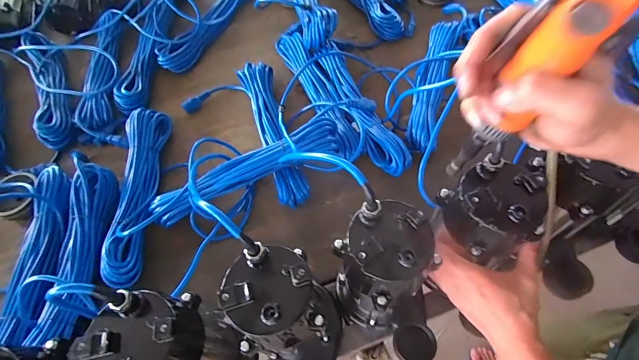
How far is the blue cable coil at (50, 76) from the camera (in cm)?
75.7
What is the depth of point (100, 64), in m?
0.754
